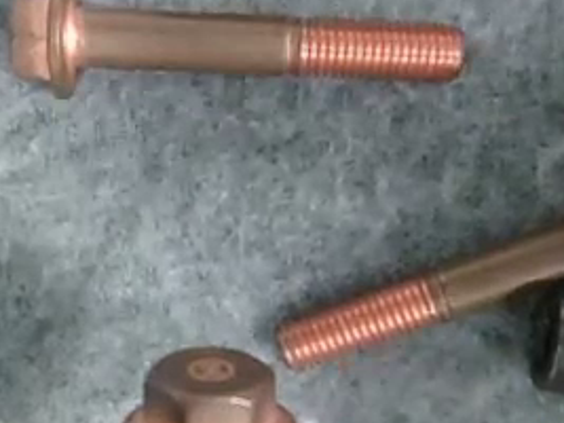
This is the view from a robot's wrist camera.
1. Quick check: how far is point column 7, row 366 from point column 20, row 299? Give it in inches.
approx 0.5 in
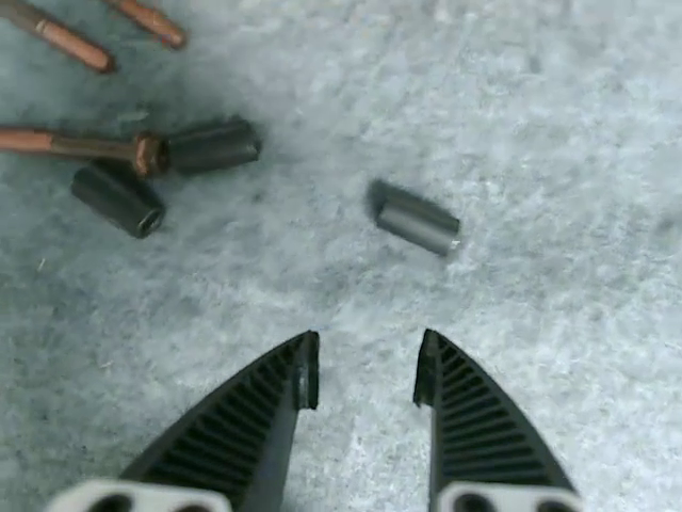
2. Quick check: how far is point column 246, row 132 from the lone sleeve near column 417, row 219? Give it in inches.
approx 3.1 in
